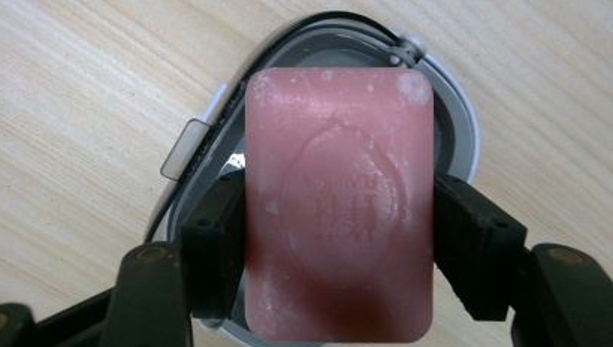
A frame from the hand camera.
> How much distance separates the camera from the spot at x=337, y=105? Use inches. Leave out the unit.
3.0
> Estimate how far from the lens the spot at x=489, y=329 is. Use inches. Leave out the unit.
7.4
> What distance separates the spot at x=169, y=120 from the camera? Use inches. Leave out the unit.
6.3
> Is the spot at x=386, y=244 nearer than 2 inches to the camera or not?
No.
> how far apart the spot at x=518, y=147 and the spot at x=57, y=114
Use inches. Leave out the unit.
9.0
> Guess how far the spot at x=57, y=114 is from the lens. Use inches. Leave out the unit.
6.3
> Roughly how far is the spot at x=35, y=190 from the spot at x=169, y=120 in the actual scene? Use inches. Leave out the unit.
3.3
